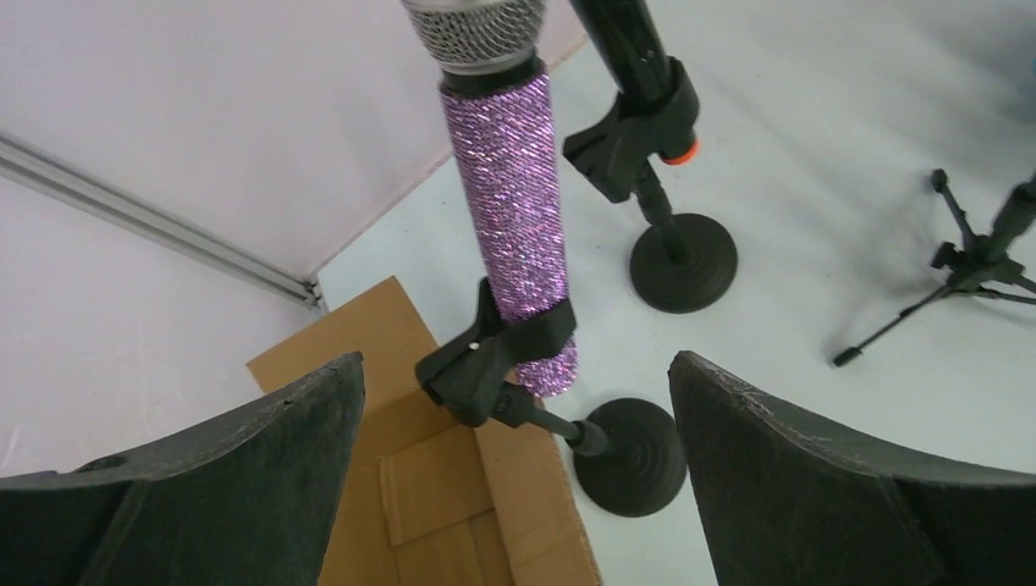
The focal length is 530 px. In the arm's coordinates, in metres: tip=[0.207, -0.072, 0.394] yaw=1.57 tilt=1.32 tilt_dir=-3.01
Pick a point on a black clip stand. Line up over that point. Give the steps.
Black clip stand: pixel (623, 442)
Where the gripper would land: (720, 471)
Gap right in the picture ≈ -0.082 m
Gap up in the picture ≈ 0.029 m
Picture right, in the arm's axes = (cos(yaw), sin(yaw)) = (cos(1.57), sin(1.57)) = (0.001, 1.000)
Picture up, in the arm's axes = (-sin(yaw), cos(yaw)) = (-1.000, 0.001)
Move = gap right × picture right + gap up × picture up = -0.082 × (0.001, 1.000) + 0.029 × (-1.000, 0.001) = (-0.029, -0.082) m
Goal = tip + move = (0.207, -0.072) + (-0.029, -0.082) = (0.178, -0.154) m
Distance to move = √((-0.029)² + (-0.082)²) = 0.087 m
Already lined up (within 0.02 m)? 0.087 ≥ 0.02, so no
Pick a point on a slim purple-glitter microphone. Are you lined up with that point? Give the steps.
Slim purple-glitter microphone: pixel (480, 33)
Where the gripper would land: (720, 471)
Gap right in the picture ≈ 0.002 m
Gap up in the picture ≈ 0.099 m
Picture right, in the arm's axes = (cos(yaw), sin(yaw)) = (cos(1.57), sin(1.57)) = (0.001, 1.000)
Picture up, in the arm's axes = (-sin(yaw), cos(yaw)) = (-1.000, 0.001)
Move = gap right × picture right + gap up × picture up = 0.002 × (0.001, 1.000) + 0.099 × (-1.000, 0.001) = (-0.099, 0.002) m
Goal = tip + move = (0.207, -0.072) + (-0.099, 0.002) = (0.108, -0.070) m
Distance to move = √((-0.099)² + 0.002²) = 0.099 m
Lined up (within 0.02 m)? 0.099 ≥ 0.02, so no
